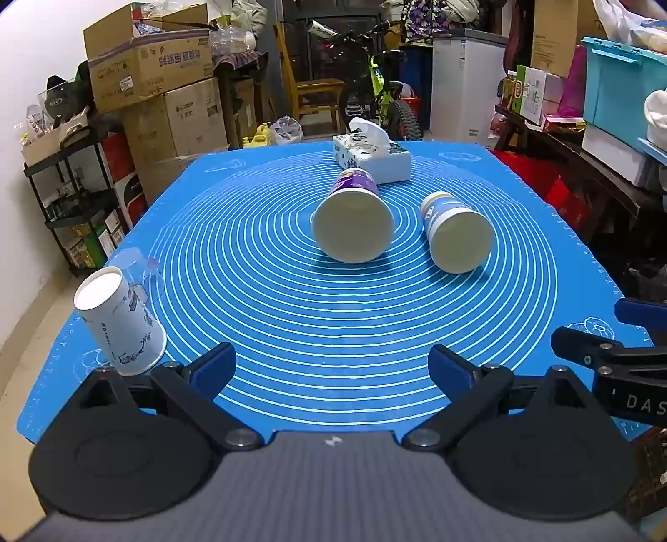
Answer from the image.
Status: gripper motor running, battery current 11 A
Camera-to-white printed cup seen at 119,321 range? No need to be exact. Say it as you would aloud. twenty centimetres
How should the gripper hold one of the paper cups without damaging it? Gently, around the sides.
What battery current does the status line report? The status line reports a battery current of 11 A.
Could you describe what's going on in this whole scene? A black gripper faces a table covered by a blue mat, with paper cups, a clear glass and a tissue box on it. Behind the table is a cluttered room with stacked cardboard boxes, a bicycle, a wooden chair and storage bins.
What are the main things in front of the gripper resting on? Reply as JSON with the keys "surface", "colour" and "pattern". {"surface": "mat", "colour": "blue", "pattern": "white concentric circles"}
